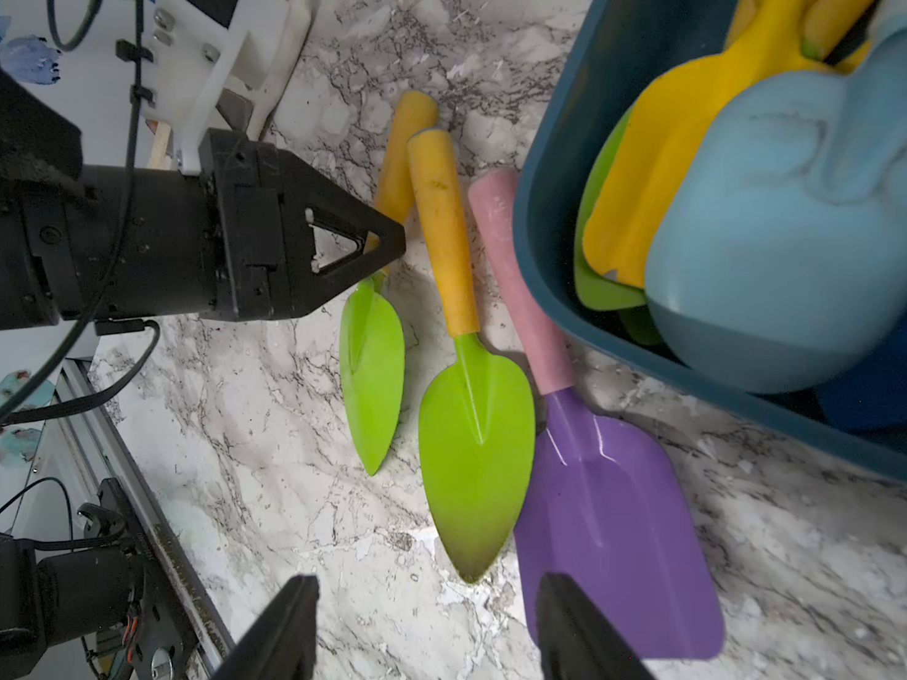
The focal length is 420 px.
> Is `depth(the narrow green shovel located at 372,365) - depth(the yellow shovel located at 655,159)` positive or negative?
positive
> Which would a vertical shutter slit moving right-to-left across the frame expose first, the narrow green shovel located at 372,365 or the purple shovel located at 610,524?
the purple shovel
> From the wrist camera's view, which side of the yellow shovel located at 655,159 faces away from the gripper: left or right?
right
> If the light blue scoop located at 822,211 started tipping sideways toward the purple shovel located at 610,524, which side of the light blue scoop located at 822,211, right or left as the camera sees it, would need a brace?
left
> Would tapping the green blade located at 600,281 from the right move it closer to the middle of the image?
yes
> With the gripper at the image centre, which of its sides is more likely to bump the yellow shovel located at 655,159, left or right?
right
